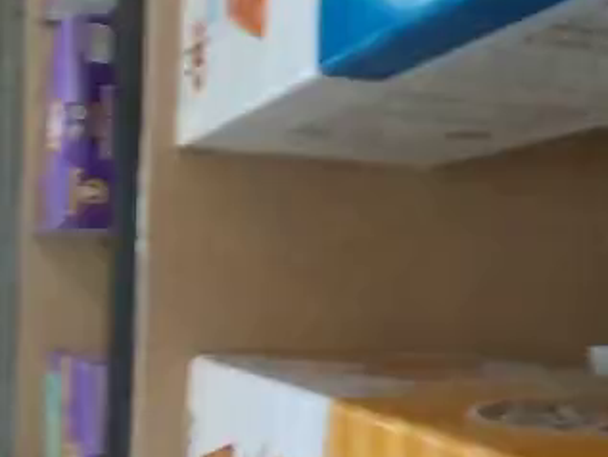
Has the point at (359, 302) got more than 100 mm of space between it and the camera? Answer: Yes.
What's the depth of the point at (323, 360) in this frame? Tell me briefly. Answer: Depth: 294 mm.
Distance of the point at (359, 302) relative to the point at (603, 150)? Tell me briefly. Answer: Around 94 mm.
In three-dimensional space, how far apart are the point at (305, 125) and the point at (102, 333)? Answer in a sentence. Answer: I'd say 735 mm.
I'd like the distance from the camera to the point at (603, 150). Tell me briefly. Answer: Looks like 356 mm.
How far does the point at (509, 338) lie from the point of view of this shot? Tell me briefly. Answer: Close to 345 mm.
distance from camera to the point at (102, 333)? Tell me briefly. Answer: Maybe 966 mm.
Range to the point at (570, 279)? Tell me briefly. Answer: Maybe 351 mm.
